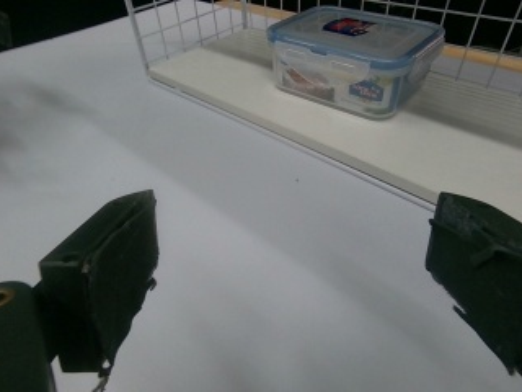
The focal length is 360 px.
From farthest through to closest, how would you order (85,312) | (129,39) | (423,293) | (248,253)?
(129,39) > (248,253) > (423,293) > (85,312)

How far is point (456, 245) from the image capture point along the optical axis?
0.265 feet

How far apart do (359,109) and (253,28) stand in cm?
23.9

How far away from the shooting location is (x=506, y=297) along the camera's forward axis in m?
0.068

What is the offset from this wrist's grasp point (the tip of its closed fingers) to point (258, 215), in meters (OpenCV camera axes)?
(-0.009, 0.006, 0.115)

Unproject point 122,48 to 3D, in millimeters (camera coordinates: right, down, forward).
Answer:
(-183, -196, 466)

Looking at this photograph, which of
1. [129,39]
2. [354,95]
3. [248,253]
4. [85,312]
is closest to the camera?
[85,312]

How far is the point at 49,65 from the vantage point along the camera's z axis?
43.1 cm

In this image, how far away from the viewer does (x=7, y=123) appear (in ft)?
1.087

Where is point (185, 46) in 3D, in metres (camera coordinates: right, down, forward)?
(-0.098, -0.193, 0.455)

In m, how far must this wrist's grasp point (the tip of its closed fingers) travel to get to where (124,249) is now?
0.056

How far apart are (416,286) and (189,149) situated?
0.191 metres

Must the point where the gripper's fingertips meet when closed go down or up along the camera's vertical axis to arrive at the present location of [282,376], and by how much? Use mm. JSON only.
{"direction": "down", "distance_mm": 72}

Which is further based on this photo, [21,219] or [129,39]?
[129,39]

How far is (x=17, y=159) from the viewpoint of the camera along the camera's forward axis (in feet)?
0.940

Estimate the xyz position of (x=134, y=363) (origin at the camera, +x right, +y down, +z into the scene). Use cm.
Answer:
(-5.8, 7.7, 16.1)

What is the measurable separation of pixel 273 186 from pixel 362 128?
86mm

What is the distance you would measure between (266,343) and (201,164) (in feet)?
0.487

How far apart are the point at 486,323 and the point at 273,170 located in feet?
0.641

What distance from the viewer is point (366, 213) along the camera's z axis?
0.737 ft

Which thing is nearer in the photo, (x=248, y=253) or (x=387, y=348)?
(x=387, y=348)

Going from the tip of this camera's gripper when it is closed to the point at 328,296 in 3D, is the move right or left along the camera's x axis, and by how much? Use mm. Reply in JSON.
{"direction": "right", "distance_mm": 27}

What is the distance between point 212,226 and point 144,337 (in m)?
0.076

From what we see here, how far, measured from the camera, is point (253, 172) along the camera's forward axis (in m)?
0.260

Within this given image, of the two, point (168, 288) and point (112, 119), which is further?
point (112, 119)

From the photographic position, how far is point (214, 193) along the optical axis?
245mm

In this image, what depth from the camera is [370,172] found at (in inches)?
9.50
